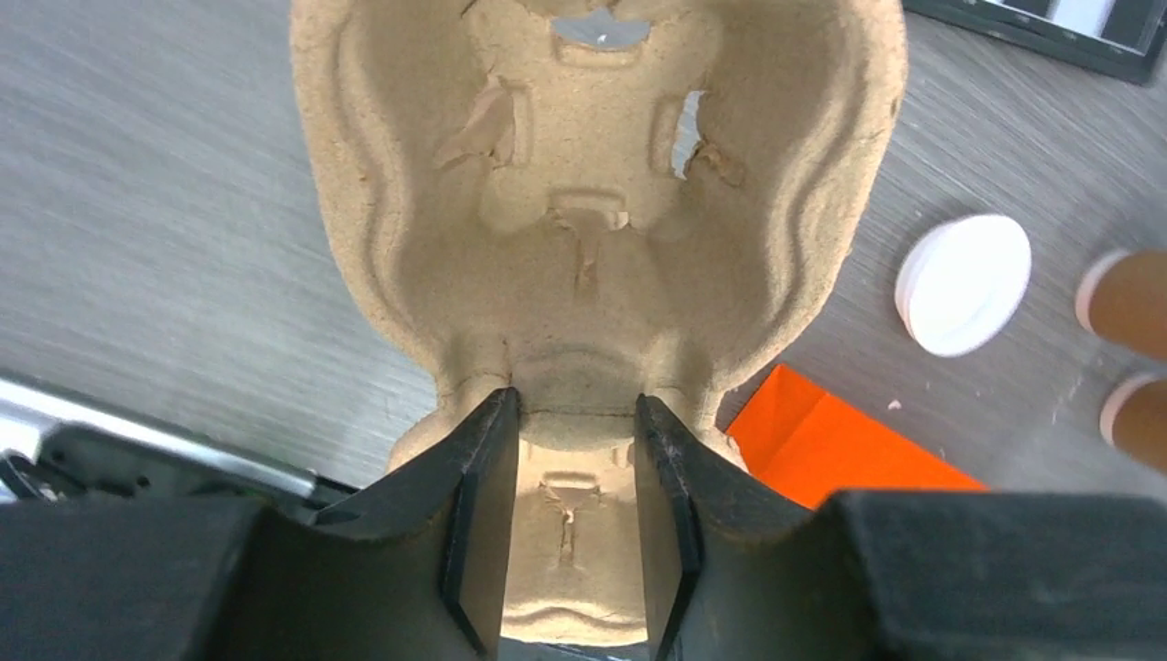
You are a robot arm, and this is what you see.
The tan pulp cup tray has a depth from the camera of 144 mm.
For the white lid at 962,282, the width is 93 mm.
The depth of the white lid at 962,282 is 383 mm.
